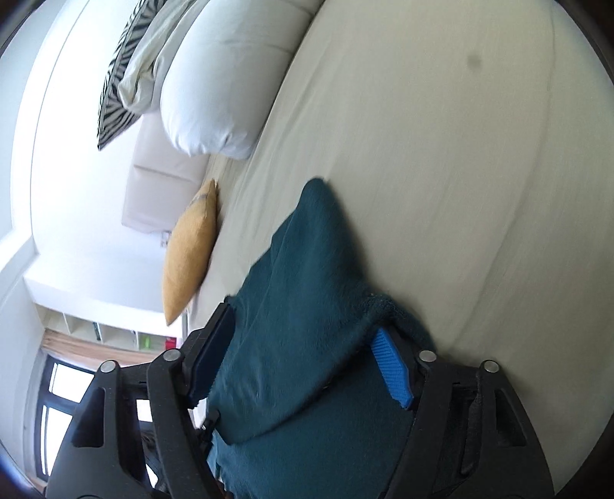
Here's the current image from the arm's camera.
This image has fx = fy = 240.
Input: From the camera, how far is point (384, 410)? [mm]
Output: Approximately 95 mm.
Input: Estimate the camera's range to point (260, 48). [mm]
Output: 311 mm.
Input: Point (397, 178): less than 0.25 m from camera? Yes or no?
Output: Yes
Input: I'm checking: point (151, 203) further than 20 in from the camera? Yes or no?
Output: Yes
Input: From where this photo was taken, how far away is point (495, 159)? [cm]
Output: It's 7.3 cm away.
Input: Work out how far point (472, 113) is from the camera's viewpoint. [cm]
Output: Its depth is about 8.1 cm.
